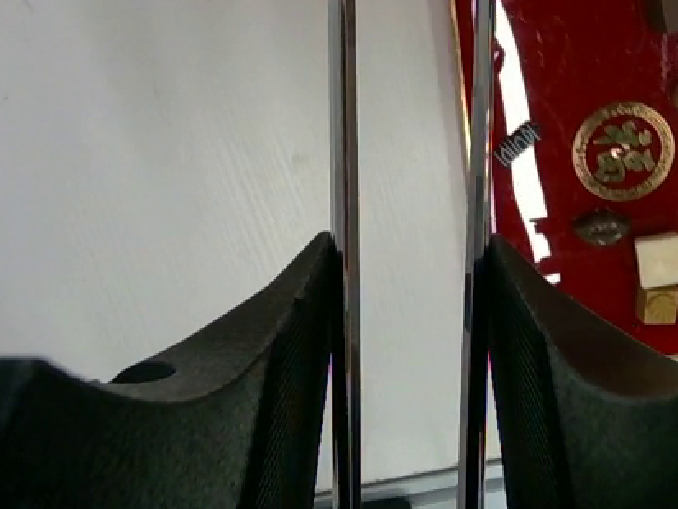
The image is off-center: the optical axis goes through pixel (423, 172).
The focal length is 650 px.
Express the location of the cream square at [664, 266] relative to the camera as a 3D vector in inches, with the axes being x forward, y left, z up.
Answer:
(13.7, -5.1, -2.0)
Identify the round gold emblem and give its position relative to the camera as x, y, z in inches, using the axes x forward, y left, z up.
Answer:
(13.8, -4.3, 0.6)
